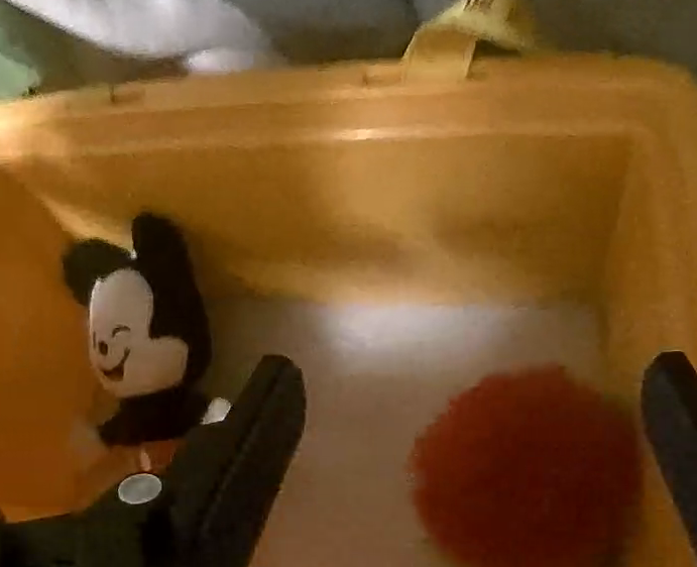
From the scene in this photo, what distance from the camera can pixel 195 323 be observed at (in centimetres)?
26.4

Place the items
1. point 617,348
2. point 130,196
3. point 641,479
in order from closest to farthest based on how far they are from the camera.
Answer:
point 641,479 → point 617,348 → point 130,196

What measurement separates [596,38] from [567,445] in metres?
0.13

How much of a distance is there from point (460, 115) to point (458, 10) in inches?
1.41

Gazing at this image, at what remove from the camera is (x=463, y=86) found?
0.590 ft

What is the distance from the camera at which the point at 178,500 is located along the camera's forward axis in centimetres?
8.0

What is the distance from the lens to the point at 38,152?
0.23m

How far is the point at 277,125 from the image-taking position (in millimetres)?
203

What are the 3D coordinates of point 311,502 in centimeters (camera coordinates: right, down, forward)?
(-2.0, 9.9, 27.0)

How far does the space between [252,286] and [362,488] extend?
0.356 feet

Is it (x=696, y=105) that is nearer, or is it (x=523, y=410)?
(x=696, y=105)

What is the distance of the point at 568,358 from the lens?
0.879ft

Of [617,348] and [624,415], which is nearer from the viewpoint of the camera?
[624,415]

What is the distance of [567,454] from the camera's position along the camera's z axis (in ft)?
0.63

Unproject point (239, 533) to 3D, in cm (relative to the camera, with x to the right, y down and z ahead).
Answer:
(-1.7, 3.6, 8.4)

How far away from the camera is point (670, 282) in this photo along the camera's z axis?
14.9 centimetres
